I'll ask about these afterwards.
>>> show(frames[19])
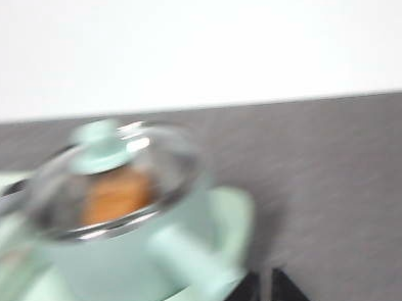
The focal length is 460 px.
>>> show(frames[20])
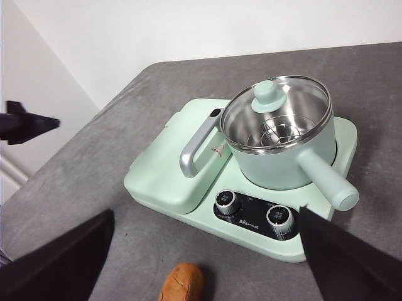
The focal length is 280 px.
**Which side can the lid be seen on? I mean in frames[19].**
left

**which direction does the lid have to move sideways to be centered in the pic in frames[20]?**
left

